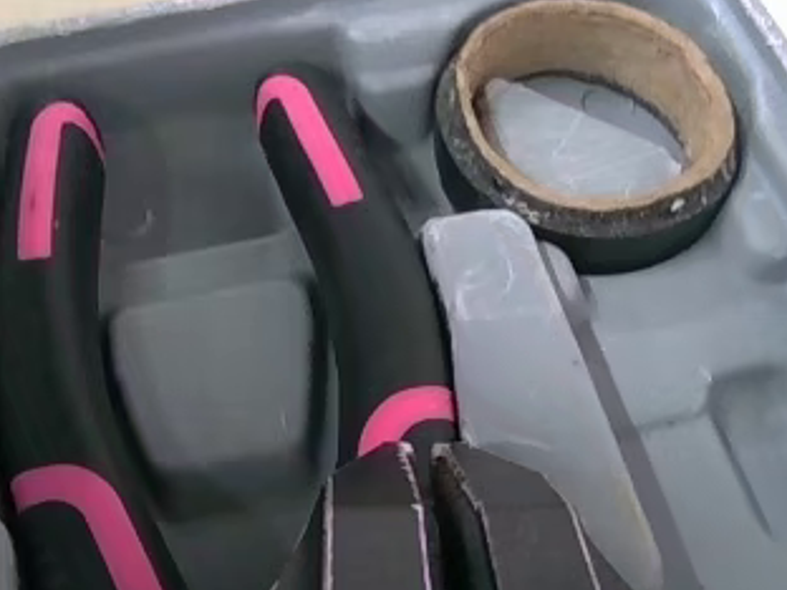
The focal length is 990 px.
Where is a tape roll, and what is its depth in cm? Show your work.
Location: (611, 44)
Edge pixels: (455, 55), (723, 201)
Apparent size = √((723 - 455)² + (201 - 55)²) = 305 px
Actual size ≈ 3.9 cm
Depth = focal length · actual size / apparent size = 990 · 3.9 / 305 = 12.7 cm
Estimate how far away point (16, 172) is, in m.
0.122
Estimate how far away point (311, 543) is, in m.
0.080
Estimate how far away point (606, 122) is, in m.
0.133
